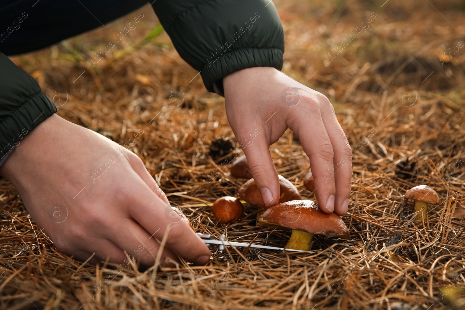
Physically, the brown mushroom cap near (x=305, y=218) is about 67 mm in length.
Along the camera's viewing axis, the knife is 322 mm out.
The actual length of the elastic cuff near (x=238, y=64) is close to 80 mm.
